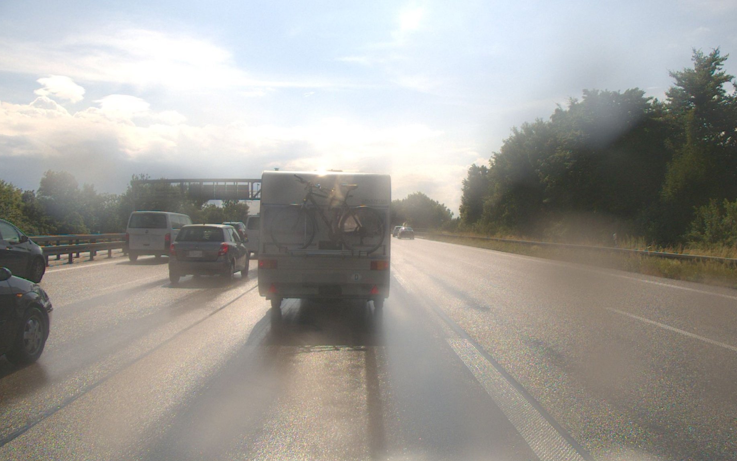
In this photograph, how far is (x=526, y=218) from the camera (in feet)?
171

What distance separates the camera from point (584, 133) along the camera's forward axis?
35.2 metres

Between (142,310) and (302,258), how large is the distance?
11.3 feet

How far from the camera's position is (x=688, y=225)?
28.2 meters

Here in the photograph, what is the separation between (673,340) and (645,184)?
27.8m

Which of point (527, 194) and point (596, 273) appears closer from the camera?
point (596, 273)

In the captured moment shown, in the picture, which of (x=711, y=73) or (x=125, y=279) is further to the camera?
(x=711, y=73)

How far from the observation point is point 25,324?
684cm

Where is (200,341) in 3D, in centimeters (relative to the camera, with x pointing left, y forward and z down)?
(225, 871, 142)

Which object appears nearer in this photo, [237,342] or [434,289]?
[237,342]

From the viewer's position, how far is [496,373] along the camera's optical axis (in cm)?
683

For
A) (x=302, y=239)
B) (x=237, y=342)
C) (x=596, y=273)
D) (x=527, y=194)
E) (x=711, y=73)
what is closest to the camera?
(x=237, y=342)

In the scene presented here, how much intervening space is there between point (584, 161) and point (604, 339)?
2993 cm

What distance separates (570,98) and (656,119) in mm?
7704

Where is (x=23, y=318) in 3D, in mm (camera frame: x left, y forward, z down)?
(3569, 6732, 865)

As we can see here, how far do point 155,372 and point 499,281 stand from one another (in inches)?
514

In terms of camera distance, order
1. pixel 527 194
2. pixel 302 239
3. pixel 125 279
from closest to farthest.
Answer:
pixel 302 239
pixel 125 279
pixel 527 194

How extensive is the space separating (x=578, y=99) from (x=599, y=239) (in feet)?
31.7

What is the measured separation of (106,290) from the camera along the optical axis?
14.7 meters

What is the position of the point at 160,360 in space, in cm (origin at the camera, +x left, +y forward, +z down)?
(242, 755, 143)

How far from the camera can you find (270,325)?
33.1ft

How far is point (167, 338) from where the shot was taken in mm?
8571

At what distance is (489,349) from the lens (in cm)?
806
